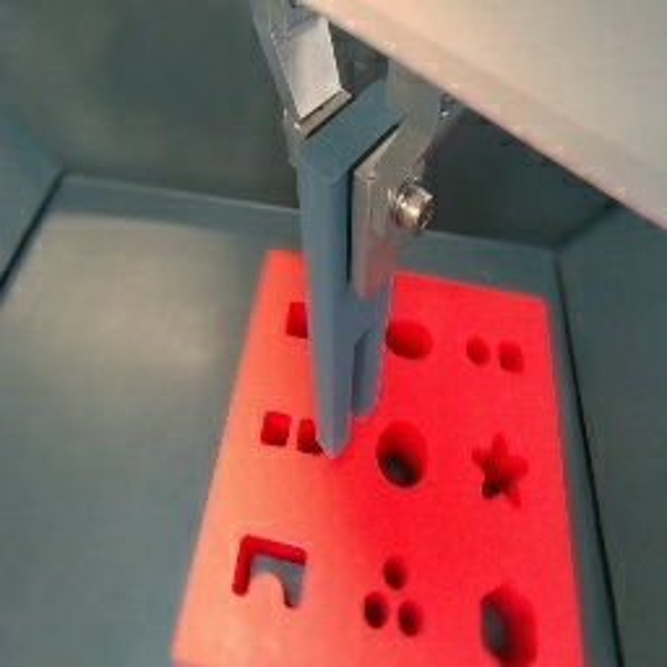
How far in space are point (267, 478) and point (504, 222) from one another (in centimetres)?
30.0

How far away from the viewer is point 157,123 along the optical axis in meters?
0.396

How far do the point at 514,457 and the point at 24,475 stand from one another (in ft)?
1.202

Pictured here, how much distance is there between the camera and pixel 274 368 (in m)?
0.299

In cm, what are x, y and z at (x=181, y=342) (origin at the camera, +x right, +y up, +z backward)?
(-13.0, -0.6, -36.5)

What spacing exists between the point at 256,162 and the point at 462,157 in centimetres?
19.9

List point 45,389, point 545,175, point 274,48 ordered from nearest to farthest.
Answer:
1. point 274,48
2. point 45,389
3. point 545,175

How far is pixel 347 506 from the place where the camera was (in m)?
0.260

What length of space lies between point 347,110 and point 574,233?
36.1 cm

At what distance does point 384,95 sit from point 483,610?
0.255 meters

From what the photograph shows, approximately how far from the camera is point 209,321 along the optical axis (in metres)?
0.374

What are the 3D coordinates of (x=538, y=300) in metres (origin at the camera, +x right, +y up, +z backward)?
(0.172, 0.020, -0.327)

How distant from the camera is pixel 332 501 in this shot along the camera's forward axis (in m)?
0.261

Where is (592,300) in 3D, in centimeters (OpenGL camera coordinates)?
(23.7, 2.2, -35.8)

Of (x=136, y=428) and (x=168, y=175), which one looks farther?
(x=168, y=175)

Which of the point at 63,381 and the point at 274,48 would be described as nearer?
the point at 274,48

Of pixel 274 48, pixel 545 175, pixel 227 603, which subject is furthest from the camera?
pixel 545 175

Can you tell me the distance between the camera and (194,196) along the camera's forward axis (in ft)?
1.437

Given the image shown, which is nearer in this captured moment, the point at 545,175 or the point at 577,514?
the point at 577,514

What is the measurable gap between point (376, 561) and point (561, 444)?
0.187 meters

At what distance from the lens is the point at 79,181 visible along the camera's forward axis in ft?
1.457

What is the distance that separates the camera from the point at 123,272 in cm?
39.5

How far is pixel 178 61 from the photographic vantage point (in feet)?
1.174
